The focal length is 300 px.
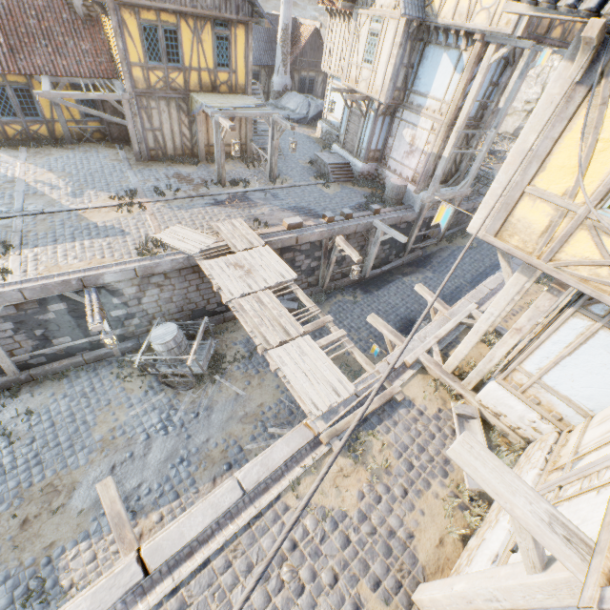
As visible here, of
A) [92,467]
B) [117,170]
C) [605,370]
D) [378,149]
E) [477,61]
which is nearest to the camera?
[605,370]

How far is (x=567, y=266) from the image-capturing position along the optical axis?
15.9 ft

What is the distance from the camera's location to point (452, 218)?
17219mm

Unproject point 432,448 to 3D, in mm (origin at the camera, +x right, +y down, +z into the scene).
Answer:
(2836, 3197, 6797)

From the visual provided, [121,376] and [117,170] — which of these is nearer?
[121,376]

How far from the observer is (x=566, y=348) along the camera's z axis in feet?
19.1

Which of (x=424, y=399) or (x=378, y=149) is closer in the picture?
(x=424, y=399)

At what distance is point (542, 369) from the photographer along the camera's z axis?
6266 mm

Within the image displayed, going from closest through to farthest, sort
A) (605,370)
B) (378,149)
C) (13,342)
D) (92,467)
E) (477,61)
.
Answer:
1. (605,370)
2. (92,467)
3. (13,342)
4. (477,61)
5. (378,149)

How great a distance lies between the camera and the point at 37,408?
30.8ft

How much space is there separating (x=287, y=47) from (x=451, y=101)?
17994 mm

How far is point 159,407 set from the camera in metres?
9.93

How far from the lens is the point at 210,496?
220 inches

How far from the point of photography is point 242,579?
190 inches

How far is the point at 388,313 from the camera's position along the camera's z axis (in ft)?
48.4

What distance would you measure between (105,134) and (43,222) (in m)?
8.65

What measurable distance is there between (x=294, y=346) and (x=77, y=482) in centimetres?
688

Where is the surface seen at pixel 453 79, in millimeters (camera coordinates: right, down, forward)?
(6150, -9354, 12656)

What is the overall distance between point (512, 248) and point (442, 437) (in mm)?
4409

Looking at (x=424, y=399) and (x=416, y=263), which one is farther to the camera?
(x=416, y=263)

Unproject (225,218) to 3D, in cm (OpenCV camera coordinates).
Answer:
(-329, -357, 1262)

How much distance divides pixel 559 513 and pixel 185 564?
17.1ft

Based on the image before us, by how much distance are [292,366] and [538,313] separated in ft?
17.4
